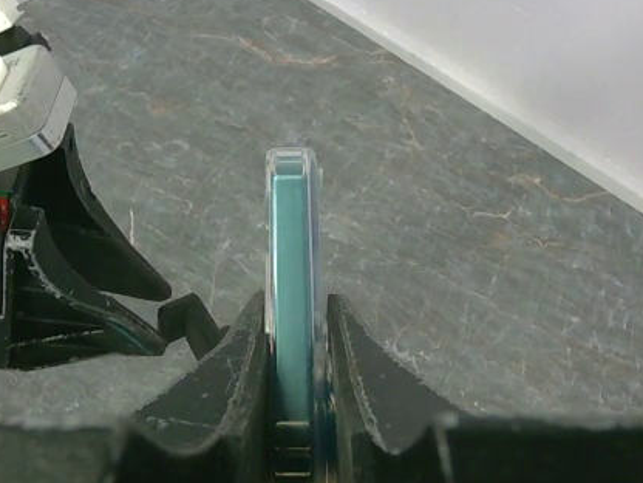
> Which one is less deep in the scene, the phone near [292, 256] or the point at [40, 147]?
It looks like the phone near [292, 256] is nearer.
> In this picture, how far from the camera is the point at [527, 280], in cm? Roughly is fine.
58 cm or so.
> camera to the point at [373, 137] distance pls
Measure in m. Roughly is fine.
Looks like 0.66 m.
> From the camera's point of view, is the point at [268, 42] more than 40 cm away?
Yes.
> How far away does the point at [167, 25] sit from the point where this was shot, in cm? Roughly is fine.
The camera is 73 cm from the point at [167, 25].
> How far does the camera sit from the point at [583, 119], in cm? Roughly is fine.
Its depth is about 65 cm.
